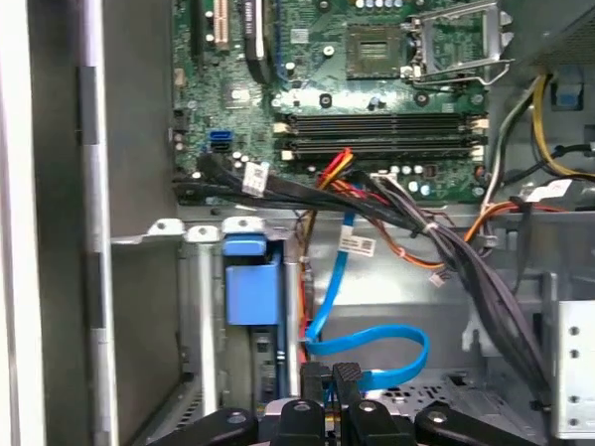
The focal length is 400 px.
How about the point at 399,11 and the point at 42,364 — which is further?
the point at 399,11

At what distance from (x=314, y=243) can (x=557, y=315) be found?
7.45 inches

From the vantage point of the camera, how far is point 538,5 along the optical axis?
0.811ft

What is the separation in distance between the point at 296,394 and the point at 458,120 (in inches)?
9.16

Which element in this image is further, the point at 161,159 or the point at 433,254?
the point at 433,254

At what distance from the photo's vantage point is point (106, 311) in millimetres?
164

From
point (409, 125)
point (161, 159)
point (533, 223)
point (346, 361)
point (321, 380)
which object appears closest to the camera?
point (321, 380)

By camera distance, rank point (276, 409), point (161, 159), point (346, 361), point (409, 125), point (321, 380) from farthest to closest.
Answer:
point (346, 361) > point (409, 125) > point (161, 159) > point (321, 380) > point (276, 409)

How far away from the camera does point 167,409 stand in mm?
258

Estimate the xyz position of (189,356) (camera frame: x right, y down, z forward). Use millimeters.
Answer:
(-89, 110, 324)

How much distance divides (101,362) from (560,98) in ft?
1.196

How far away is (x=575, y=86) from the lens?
12.25 inches

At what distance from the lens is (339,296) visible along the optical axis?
32.7 cm

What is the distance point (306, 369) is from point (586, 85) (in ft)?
1.058

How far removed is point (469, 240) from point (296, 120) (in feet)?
0.520

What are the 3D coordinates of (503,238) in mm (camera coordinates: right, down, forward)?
(140, 11, 266)

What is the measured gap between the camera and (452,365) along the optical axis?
0.326 m

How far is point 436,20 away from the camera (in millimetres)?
305

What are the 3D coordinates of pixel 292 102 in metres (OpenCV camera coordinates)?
(-0.004, -0.094, 0.310)

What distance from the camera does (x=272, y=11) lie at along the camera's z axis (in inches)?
10.58

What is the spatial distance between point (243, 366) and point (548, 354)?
0.141 meters

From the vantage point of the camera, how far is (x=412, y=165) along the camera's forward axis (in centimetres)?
30.4

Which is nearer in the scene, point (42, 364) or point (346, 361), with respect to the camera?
point (42, 364)
